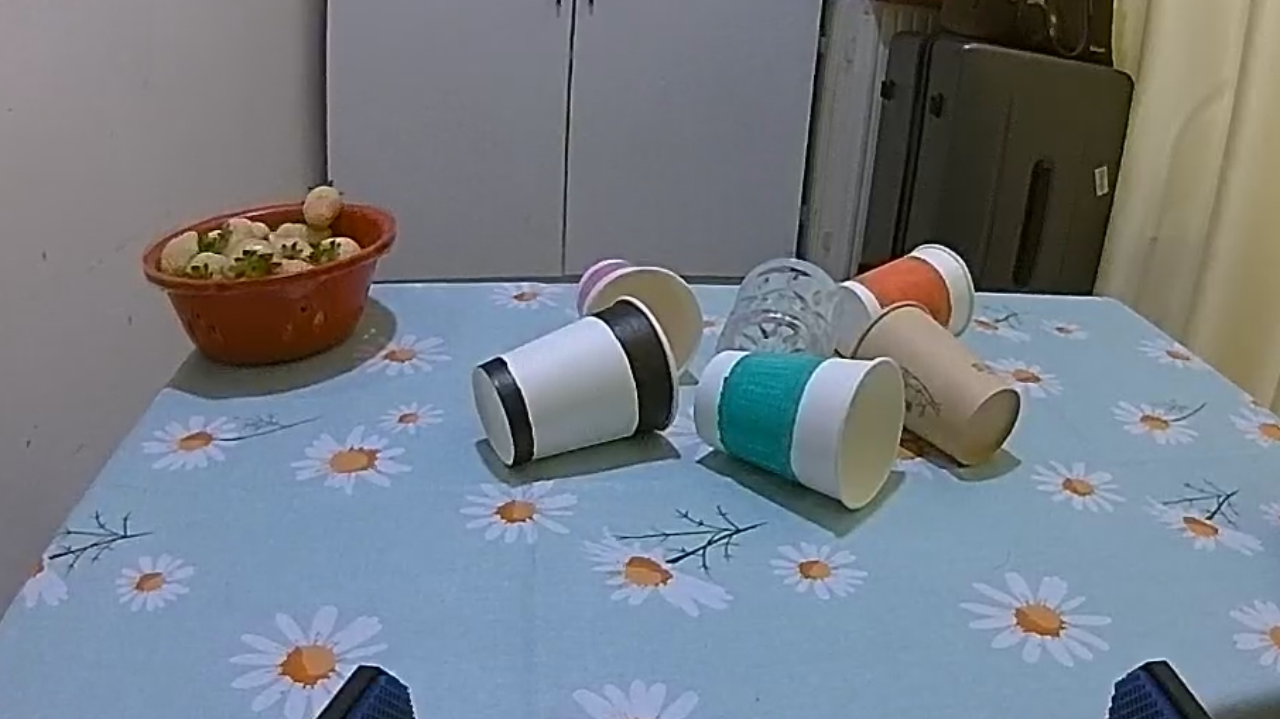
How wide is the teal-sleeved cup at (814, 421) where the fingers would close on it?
Approx. 0.061 m.

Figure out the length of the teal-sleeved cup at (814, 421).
Approx. 0.105 m.

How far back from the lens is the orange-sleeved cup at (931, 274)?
Approx. 0.595 m.

